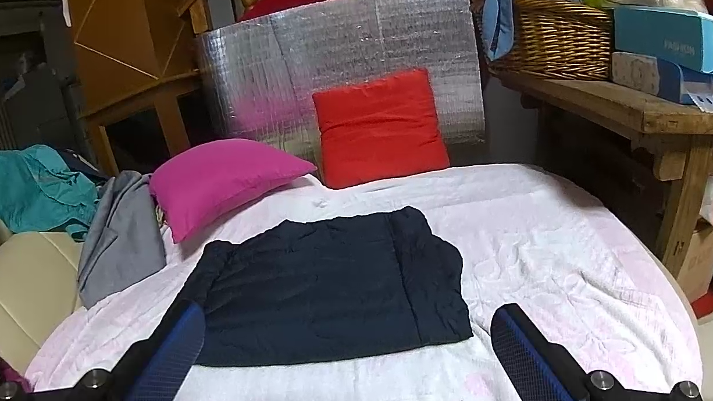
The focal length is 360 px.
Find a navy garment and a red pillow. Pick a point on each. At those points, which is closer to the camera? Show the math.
Navy garment: at (333, 289), depth ≈ 53.0 cm
Red pillow: at (378, 129), depth ≈ 113.5 cm
Depths: 53.0 < 113.5
Closer to the camera: navy garment
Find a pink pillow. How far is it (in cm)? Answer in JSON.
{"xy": [210, 179], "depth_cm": 83.8}
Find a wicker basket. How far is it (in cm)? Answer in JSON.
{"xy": [559, 40], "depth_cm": 70.8}
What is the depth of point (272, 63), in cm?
122.0
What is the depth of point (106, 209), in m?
0.847
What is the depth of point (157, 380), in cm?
7.4
